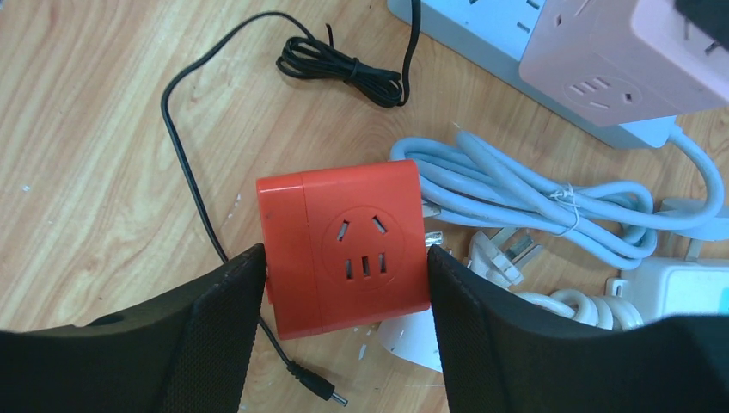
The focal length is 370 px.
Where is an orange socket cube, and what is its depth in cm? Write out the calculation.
Location: (339, 227)
Opposite edges: (334, 167), (353, 326)
Size in pixels = sqrt((353 - 334)^2 + (326 - 167)^2) = 160 px
Real size: about 5.5 cm
Distance from the camera = focal length * real size / size in pixels = 370 * 5.5 / 160 = 12.7 cm
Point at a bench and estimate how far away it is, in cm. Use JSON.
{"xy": [86, 129], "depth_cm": 16.0}
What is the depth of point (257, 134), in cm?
17.8
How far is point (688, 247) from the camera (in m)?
0.228
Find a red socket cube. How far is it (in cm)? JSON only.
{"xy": [344, 250], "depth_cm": 12.5}
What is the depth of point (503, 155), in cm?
18.4
